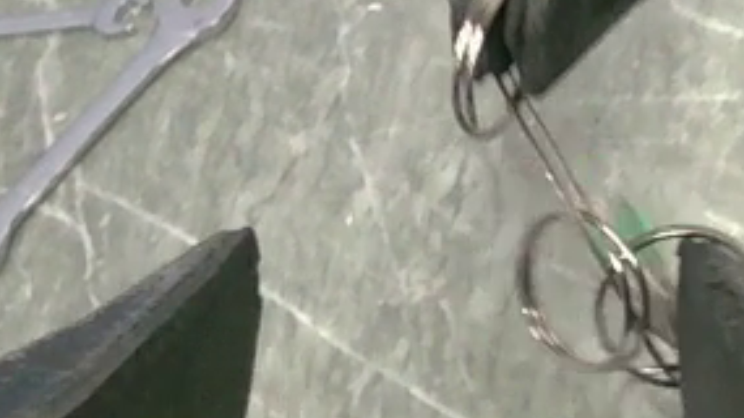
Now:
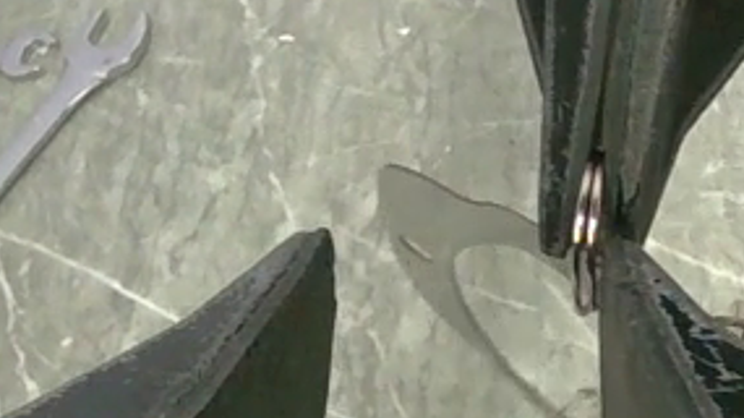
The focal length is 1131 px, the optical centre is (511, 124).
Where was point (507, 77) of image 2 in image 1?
[596, 56]
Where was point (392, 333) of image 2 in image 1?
[464, 304]
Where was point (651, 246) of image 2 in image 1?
[731, 227]
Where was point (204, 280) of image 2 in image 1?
[273, 243]
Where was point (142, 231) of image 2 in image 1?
[221, 190]
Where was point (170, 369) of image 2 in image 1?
on the gripper
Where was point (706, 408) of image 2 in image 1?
on the gripper
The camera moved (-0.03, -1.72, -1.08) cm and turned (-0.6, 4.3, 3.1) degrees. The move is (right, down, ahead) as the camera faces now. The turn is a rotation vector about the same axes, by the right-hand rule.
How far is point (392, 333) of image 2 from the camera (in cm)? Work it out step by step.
Match in image 1: (464, 304)
Lens distortion: small
With the camera's turn undone = (464, 304) rotated by (0.6, -4.3, -3.1) degrees = (388, 297)
Shift in y = 297 - 333 = -36 px
Pixels from centre = 297 - 124 = 173 px
Depth = (focal length * move down - pixels from centre * move ahead) / shift = (1131 * (-1.72) - 173 * (-1.08)) / (-36) = (-1945.32 - (-186.84)) / (-36) = -1758.48 / (-36) = 48.8 cm
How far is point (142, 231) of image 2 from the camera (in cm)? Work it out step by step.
Match in image 1: (221, 190)
Lens distortion: small
With the camera's turn undone = (221, 190) rotated by (0.6, -4.3, -3.1) degrees = (133, 198)
Shift in y = 198 - 231 = -33 px
Pixels from centre = 198 - 124 = 74 px
Depth = (focal length * move down - pixels from centre * move ahead) / shift = (1131 * (-1.72) - 74 * (-1.08)) / (-33) = (-1945.32 - (-79.92)) / (-33) = -1865.4 / (-33) = 56.5 cm
